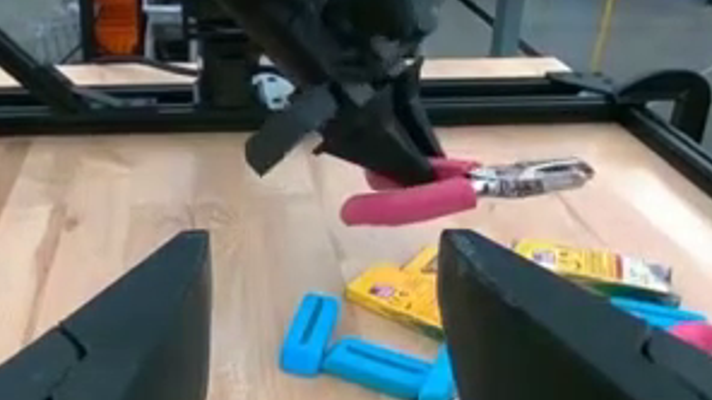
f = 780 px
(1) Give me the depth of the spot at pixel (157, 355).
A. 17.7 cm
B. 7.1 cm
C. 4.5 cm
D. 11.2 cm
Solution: B.
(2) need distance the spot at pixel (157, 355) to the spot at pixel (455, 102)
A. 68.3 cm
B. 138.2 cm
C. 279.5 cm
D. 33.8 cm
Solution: A.
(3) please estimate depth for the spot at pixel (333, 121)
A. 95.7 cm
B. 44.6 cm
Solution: B.
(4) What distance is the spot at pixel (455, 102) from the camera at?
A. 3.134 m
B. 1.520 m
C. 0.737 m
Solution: C.
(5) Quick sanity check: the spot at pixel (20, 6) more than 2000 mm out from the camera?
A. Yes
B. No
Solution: A.
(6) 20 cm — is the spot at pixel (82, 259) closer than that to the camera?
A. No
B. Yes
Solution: A.
